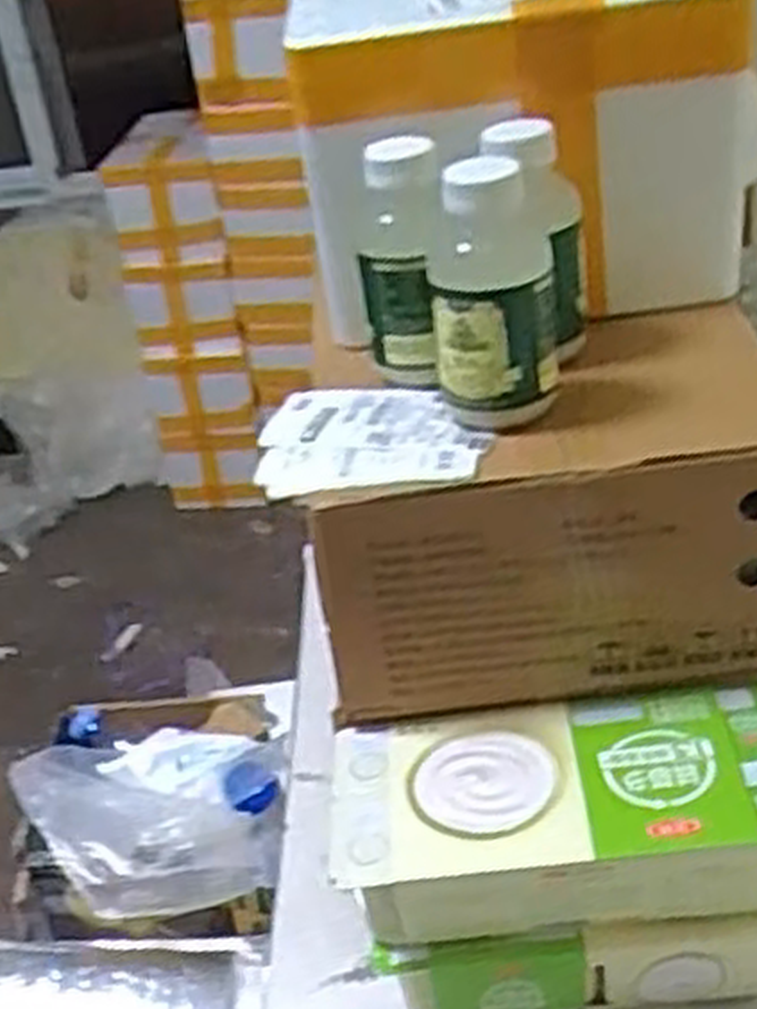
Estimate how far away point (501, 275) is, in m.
0.624
